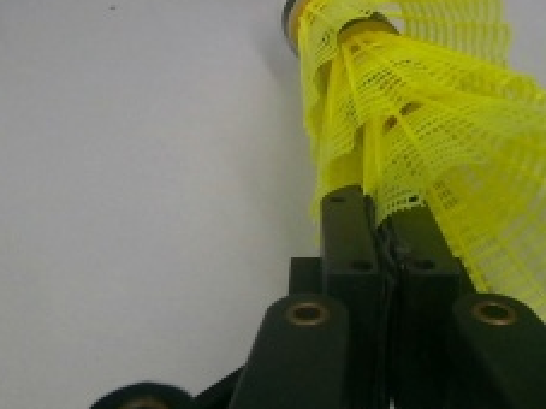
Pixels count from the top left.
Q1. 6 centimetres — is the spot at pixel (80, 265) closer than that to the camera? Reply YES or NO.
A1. NO

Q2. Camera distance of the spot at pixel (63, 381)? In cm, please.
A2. Approximately 13.2 centimetres.

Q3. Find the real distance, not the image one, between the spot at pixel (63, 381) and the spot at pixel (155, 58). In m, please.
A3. My estimate is 0.114 metres.

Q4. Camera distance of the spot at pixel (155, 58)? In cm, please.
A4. Roughly 19.4 centimetres.

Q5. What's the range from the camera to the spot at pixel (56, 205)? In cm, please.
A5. The depth is 16.0 centimetres.

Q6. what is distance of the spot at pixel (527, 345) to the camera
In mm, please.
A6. That's 63 millimetres.

